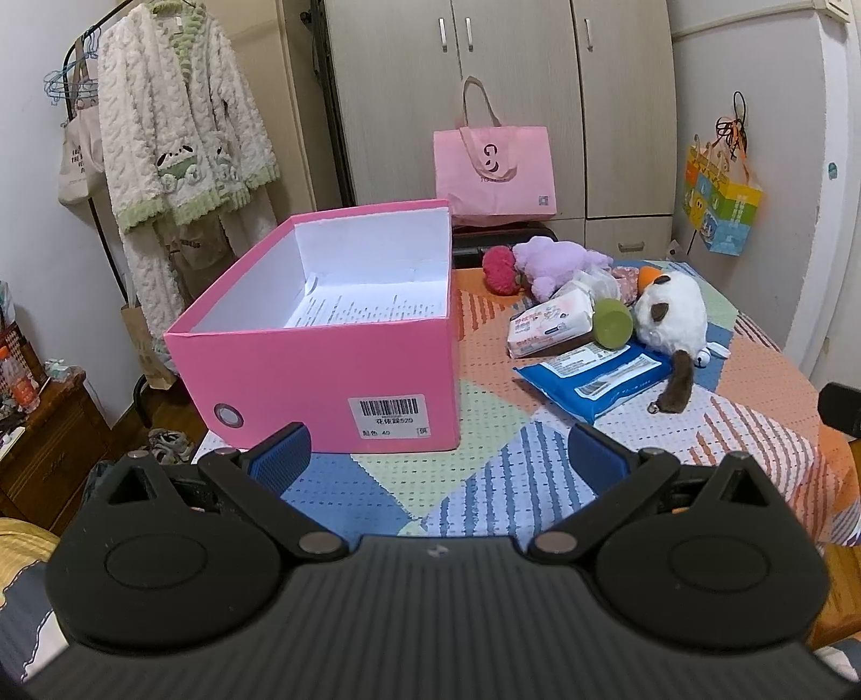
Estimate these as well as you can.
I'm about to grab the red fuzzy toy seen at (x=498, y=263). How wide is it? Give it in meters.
Maybe 0.041 m.

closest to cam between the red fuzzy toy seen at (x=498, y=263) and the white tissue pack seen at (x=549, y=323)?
I'd say the white tissue pack.

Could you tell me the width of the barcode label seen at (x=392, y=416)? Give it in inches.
About 2.0 in across.

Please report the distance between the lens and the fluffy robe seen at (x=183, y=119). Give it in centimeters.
Roughly 76.4 cm.

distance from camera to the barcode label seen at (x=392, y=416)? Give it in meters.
Looks like 0.263 m.

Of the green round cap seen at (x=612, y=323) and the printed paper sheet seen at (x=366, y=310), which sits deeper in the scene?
The printed paper sheet is deeper.

